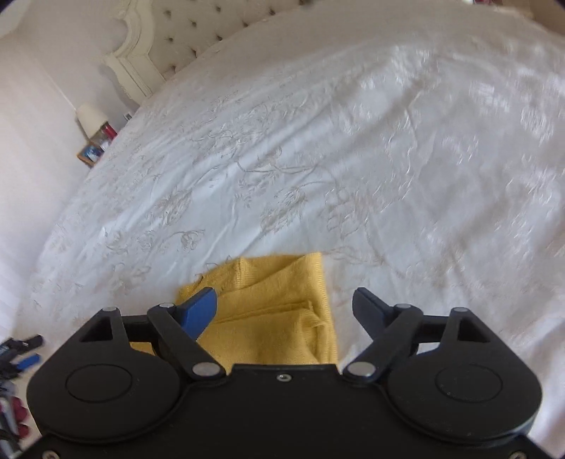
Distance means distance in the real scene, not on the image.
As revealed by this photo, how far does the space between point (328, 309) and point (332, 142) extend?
208 mm

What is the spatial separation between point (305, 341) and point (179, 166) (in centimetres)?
43.0

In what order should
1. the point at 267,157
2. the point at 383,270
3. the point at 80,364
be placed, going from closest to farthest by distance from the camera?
the point at 80,364 < the point at 383,270 < the point at 267,157

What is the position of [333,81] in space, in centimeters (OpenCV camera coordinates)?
(8.8, -28.1, 42.6)

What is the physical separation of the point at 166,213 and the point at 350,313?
31.8 cm

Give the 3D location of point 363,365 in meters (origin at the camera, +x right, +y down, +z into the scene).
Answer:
(0.019, 0.033, 0.057)

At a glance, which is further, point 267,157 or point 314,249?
point 267,157

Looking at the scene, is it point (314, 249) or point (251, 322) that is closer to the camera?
point (251, 322)

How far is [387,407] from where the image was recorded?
0.043m

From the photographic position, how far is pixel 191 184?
395 mm

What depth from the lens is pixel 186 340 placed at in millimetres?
70

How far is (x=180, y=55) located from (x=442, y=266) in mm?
1554

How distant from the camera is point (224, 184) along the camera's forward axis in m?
0.344

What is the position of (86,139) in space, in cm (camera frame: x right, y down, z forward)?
(-145.6, -67.7, 142.2)

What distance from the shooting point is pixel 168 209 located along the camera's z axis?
0.379 m

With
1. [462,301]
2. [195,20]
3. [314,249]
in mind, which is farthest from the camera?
[195,20]

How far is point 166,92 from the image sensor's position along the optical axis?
1.009 metres

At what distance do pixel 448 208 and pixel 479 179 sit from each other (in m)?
0.047

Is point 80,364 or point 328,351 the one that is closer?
point 80,364

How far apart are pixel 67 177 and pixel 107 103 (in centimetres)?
57.4

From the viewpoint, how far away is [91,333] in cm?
6.9

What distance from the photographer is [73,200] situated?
2.403 feet

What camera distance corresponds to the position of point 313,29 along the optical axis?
0.726 m
